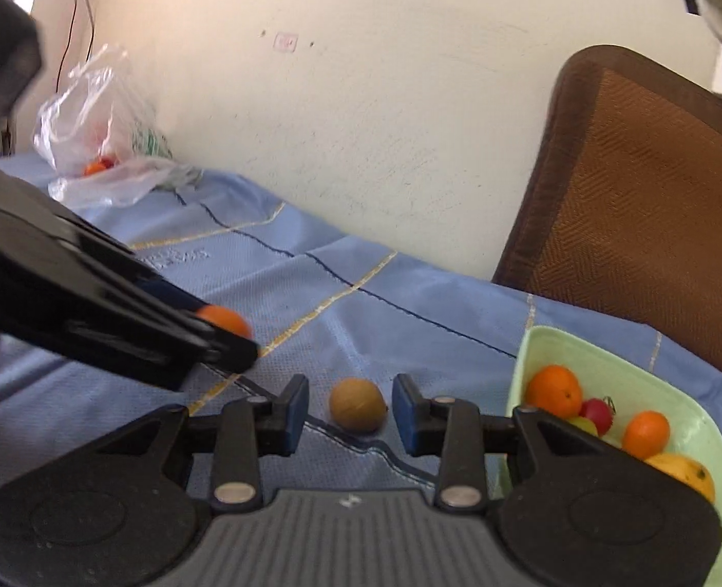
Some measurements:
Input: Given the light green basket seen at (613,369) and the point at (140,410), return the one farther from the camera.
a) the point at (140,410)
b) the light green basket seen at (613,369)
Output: b) the light green basket seen at (613,369)
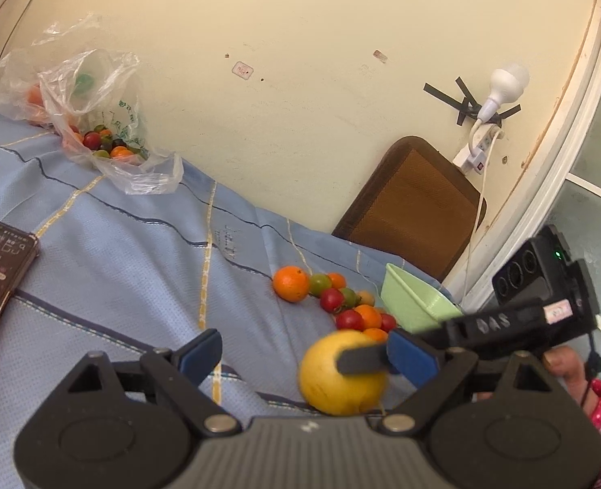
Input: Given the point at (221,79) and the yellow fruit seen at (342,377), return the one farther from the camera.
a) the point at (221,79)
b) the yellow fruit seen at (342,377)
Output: a) the point at (221,79)
